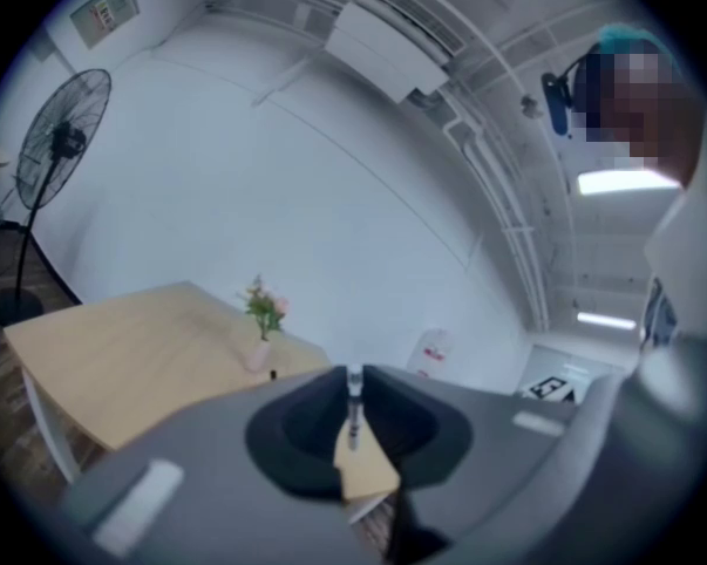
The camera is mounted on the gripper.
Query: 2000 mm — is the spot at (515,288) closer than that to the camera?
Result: No
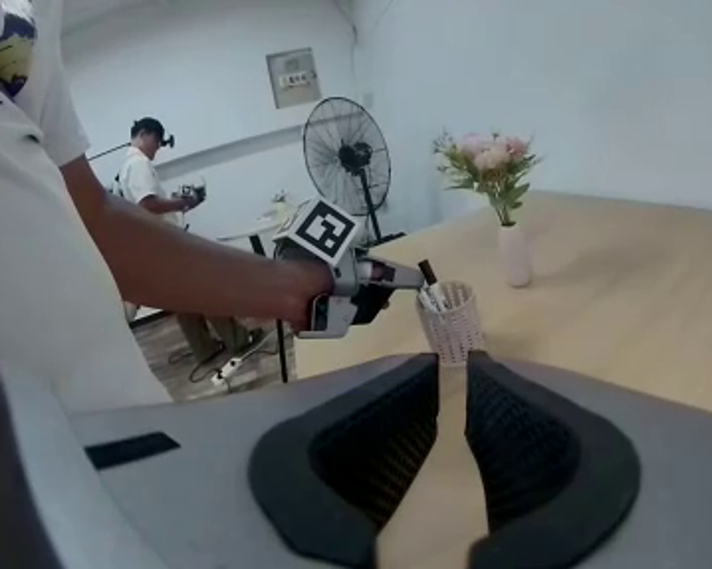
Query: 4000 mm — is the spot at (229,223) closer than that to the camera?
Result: Yes
